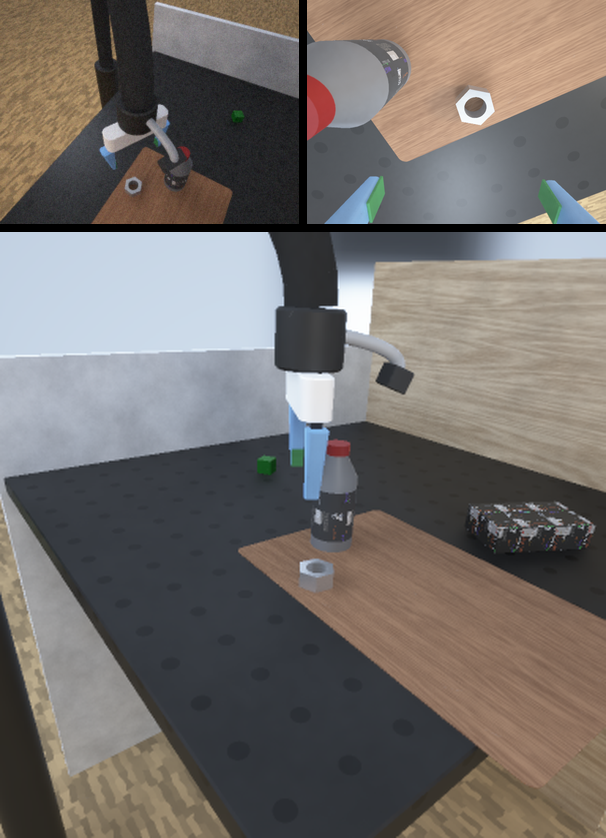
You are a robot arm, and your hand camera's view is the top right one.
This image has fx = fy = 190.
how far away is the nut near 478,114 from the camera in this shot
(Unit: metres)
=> Around 0.220 metres.
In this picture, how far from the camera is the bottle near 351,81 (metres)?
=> 0.102 metres, roughly.
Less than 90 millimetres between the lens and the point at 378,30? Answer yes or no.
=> no
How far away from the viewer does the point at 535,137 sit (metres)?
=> That's 0.248 metres.
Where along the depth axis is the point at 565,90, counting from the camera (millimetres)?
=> Close to 225 millimetres.
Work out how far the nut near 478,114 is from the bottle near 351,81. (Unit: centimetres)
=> I'd say 14.5 centimetres.
